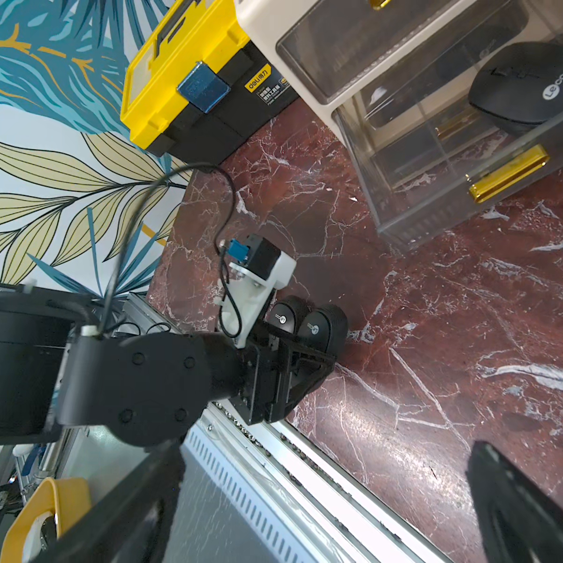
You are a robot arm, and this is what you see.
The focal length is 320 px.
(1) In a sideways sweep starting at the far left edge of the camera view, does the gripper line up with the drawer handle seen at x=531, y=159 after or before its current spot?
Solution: after
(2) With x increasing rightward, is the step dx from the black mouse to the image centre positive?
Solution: no
